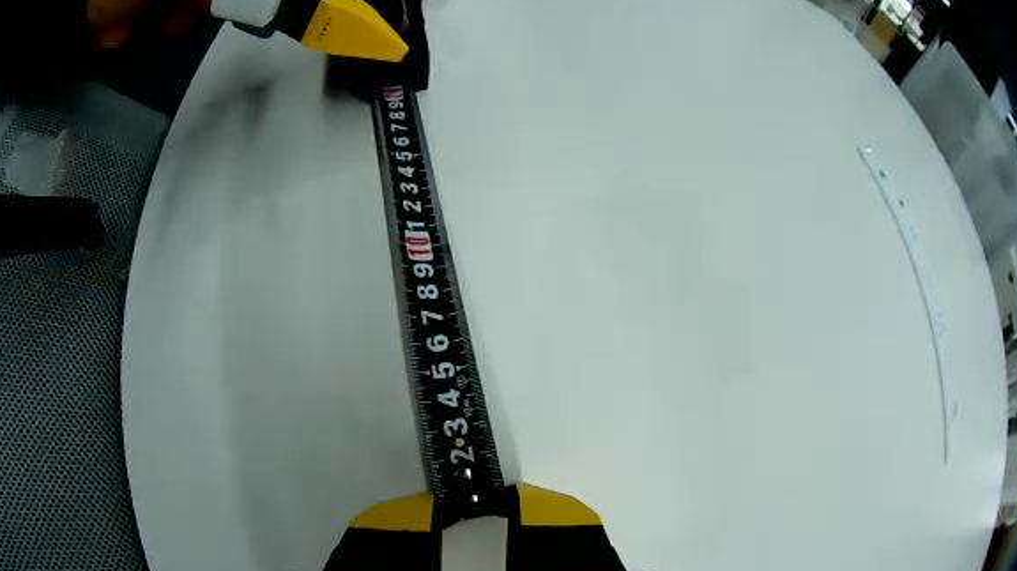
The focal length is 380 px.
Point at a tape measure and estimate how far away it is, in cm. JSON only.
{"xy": [455, 428], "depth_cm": 11.4}
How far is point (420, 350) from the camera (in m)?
0.122
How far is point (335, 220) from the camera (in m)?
0.164
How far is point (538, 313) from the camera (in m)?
0.145
